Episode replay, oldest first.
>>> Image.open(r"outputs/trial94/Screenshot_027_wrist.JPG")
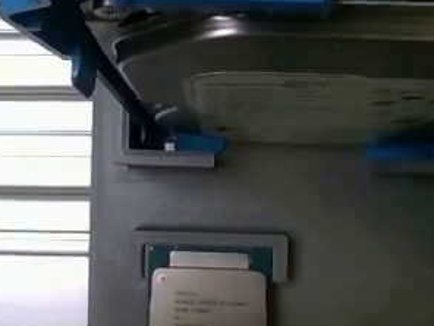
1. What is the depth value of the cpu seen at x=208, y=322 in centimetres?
Around 20.6 cm.
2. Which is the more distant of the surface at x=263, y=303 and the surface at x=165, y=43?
The surface at x=263, y=303.
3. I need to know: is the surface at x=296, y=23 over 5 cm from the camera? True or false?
True.
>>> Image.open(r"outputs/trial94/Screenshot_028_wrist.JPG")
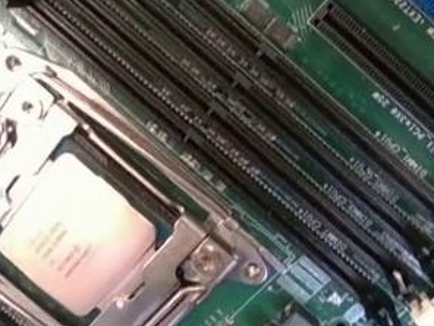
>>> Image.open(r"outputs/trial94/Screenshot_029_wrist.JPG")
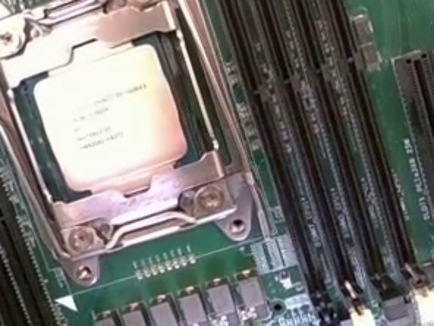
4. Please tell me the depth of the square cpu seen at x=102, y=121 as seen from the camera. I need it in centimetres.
Around 18.5 cm.
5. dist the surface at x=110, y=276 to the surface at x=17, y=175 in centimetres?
Around 4.8 cm.
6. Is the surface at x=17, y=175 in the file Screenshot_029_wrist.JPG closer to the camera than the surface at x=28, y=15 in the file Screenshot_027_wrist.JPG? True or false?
False.
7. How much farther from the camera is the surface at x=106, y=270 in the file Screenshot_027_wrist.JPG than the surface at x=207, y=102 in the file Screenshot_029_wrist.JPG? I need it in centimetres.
2.9 cm.
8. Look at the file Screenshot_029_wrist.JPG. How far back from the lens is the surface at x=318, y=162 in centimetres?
Around 19.0 cm.
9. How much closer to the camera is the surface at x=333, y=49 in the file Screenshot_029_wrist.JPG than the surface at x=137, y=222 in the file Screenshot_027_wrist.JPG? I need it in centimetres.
3.5 cm.
